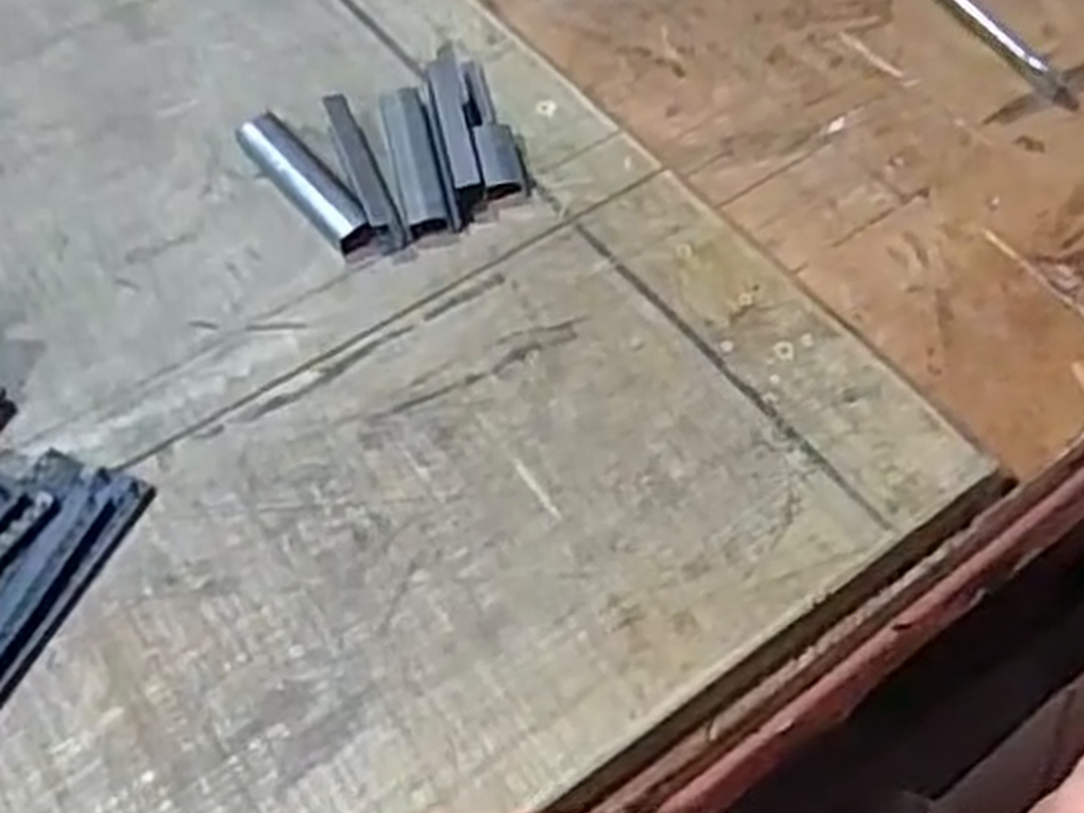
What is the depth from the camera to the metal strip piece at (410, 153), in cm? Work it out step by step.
Edge pixels: (396, 90), (428, 233)
True span across the line of sight ≈ 4.1 cm
Span in pixels = √((428 - 396)² + (233 - 90)²) = 147 px
Focal length ≈ 1250 px
Distance = focal length · true span / span in pixels = 1250 · 4.1 / 147 = 34.9 cm
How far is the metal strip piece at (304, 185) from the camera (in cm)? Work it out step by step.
Edge pixels: (248, 121), (367, 246)
True span across the line of sight ≈ 4.8 cm
Span in pixels = √((367 - 248)² + (246 - 121)²) = 173 px
Distance = focal length · true span / span in pixels = 1250 · 4.8 / 173 = 34.7 cm
